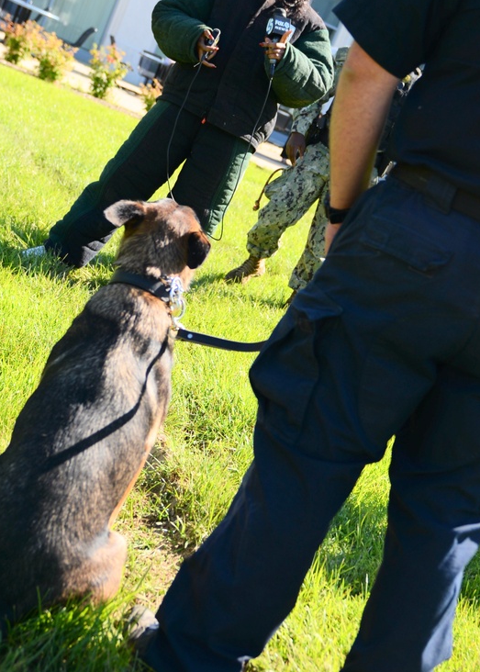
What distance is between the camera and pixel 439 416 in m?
2.28

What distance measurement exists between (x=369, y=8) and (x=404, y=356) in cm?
83

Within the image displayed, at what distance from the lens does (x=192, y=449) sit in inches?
164

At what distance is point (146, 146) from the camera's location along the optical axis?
5.46m

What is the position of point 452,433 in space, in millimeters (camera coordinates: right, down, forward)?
(505, 233, 2253)

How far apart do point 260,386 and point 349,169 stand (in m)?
0.60

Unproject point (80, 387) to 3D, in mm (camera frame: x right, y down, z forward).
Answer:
(-450, 146, 2762)

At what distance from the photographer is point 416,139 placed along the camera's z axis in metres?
2.26

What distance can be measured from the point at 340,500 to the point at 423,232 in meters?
0.69

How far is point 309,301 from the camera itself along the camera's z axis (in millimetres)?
2333

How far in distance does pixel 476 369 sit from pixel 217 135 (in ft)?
11.8

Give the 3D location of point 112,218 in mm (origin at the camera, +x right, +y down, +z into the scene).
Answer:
(-461, -429, 3522)

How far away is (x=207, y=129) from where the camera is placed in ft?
18.1

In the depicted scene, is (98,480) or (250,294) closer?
(98,480)

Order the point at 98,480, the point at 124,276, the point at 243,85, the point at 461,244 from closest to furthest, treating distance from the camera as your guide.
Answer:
the point at 461,244
the point at 98,480
the point at 124,276
the point at 243,85

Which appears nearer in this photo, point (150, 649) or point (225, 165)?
point (150, 649)

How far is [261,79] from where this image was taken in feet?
17.8

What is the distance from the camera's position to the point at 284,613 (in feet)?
7.84

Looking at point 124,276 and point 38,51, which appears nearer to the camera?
point 124,276

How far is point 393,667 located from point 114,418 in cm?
101

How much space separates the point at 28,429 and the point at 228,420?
6.25 ft

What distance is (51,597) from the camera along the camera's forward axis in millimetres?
2494

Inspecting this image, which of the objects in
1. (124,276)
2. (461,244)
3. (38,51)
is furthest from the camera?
(38,51)
